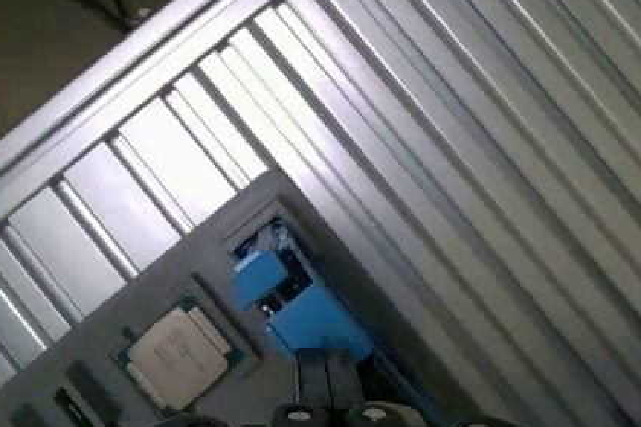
**If I put my fingers on the right side of the small square silver chip located at [177, 351], from the camera's view, are they between the small square silver chip located at [177, 351] and the disk?**
Yes

**To have a horizontal scan of the image reach the small square silver chip located at [177, 351] before the disk, should it begin at the right or left edge?**
Left

**Were the two exactly the same model, which would appear bigger in this gripper's view, the disk or the small square silver chip located at [177, 351]?**
The disk

